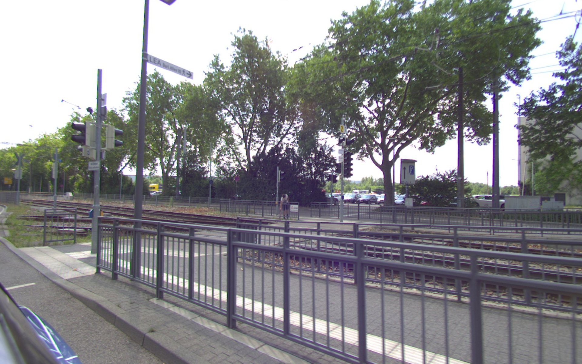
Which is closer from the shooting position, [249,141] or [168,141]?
[249,141]

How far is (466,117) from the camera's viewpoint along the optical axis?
23.9 metres

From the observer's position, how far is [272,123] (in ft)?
112

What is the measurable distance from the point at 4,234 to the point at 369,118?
88.2ft

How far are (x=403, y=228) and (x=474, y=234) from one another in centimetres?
246

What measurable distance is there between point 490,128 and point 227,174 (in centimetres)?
2931

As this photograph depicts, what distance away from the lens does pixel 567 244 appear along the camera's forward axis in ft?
28.0

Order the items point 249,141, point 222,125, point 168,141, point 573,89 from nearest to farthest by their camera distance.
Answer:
point 573,89, point 249,141, point 222,125, point 168,141

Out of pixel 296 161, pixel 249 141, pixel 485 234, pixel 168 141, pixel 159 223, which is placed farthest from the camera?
pixel 168 141

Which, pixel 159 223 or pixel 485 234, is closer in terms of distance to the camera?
pixel 485 234

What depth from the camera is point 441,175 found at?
23723 millimetres

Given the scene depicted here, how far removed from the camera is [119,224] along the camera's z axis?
11765 mm

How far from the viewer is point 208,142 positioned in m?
42.0

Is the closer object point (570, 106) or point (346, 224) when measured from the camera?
point (346, 224)

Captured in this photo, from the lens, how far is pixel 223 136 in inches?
1556

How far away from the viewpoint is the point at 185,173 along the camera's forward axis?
43.6 m

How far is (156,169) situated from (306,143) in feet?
125

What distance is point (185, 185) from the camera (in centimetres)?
4388

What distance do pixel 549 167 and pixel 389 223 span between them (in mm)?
53760

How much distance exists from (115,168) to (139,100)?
215ft

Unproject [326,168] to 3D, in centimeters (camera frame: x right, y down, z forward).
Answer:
(372, -111, 2826)

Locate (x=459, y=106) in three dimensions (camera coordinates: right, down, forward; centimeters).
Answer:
(1438, -597, 2504)

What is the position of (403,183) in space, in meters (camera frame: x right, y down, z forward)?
(9.73, 0.17, 25.18)
